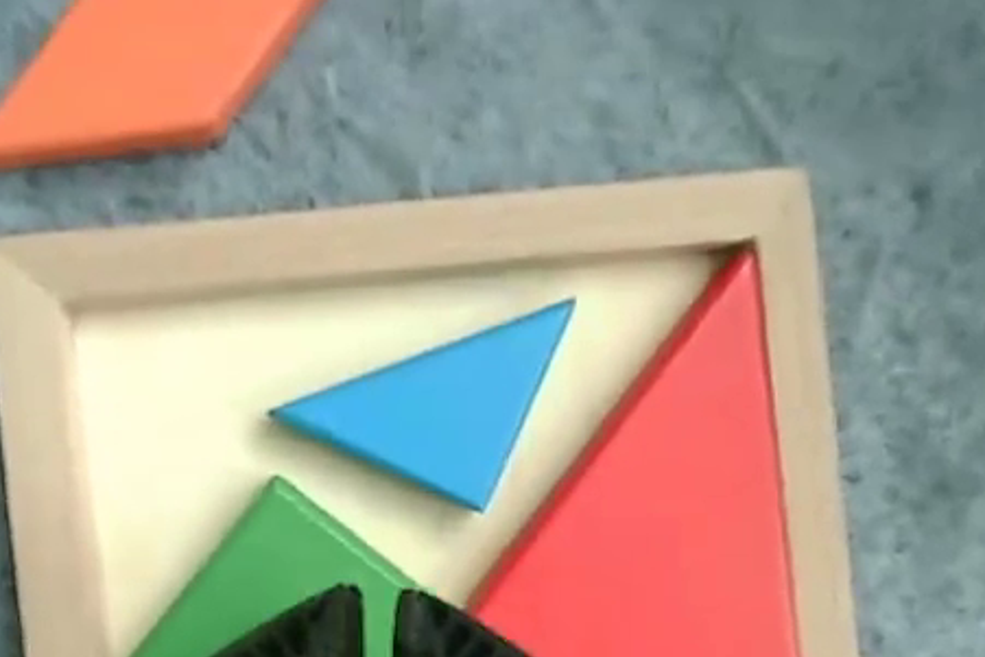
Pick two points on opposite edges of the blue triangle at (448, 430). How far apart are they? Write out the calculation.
Actual size ≈ 2.5 cm
Endpoints: (420, 352), (477, 510)
Size in pixels = √((477 − 420)² + (510 − 352)²) = 168 px
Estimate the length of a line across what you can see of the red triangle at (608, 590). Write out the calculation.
Actual size ≈ 4.7 cm
Endpoints: (476, 605), (789, 571)
Size in pixels = √((789 − 476)² + (605 − 571)²) = 315 px
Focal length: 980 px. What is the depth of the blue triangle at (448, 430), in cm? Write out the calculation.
Depth = focal length × actual size ÷ size in pixels = 980 × 2.5 ÷ 168 = 14.6 cm
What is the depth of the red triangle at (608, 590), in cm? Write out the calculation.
Depth = focal length × actual size ÷ size in pixels = 980 × 4.7 ÷ 315 = 14.6 cm
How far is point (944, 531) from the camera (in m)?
0.16
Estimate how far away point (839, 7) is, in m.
0.16
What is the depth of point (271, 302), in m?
0.15
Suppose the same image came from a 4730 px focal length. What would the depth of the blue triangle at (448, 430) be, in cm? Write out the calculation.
Depth = focal length × actual size ÷ size in pixels = 4730 × 2.5 ÷ 168 = 70.4 cm
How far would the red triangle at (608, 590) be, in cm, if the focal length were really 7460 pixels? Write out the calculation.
Depth = focal length × actual size ÷ size in pixels = 7460 × 4.7 ÷ 315 = 111.3 cm
